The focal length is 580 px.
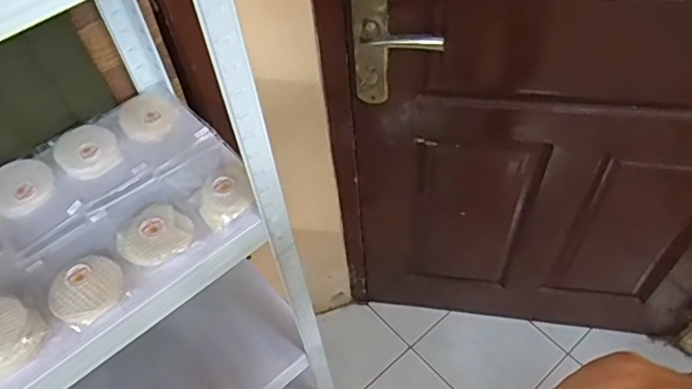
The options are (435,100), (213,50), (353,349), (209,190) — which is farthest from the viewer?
(353,349)

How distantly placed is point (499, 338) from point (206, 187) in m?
1.173

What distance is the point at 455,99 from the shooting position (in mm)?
1043

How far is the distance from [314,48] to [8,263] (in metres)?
0.548

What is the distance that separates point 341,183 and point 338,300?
0.537 m

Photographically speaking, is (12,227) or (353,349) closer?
(12,227)

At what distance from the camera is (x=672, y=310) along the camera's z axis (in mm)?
1535

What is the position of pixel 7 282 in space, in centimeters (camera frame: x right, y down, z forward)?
(-38.5, 10.0, 66.0)

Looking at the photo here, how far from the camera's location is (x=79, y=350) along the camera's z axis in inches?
24.47

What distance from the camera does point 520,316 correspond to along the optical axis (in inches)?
64.62

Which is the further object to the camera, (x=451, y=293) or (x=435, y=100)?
(x=451, y=293)

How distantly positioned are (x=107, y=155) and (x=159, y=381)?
44.7cm

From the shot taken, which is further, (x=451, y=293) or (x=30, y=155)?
(x=451, y=293)

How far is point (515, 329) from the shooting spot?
5.364 ft

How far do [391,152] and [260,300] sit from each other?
1.292 feet

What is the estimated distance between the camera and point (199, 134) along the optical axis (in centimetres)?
77.6

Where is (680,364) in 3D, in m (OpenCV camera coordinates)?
(0.918, 0.466, 1.596)

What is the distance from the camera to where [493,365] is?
62.91 inches

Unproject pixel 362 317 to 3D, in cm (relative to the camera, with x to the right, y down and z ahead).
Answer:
(4.8, 35.0, 165.1)

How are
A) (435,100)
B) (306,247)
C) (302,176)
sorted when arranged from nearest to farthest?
(435,100), (302,176), (306,247)

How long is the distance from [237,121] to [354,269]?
41.83 inches

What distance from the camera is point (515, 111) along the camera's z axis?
1038 mm

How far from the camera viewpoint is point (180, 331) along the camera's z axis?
1.041 m
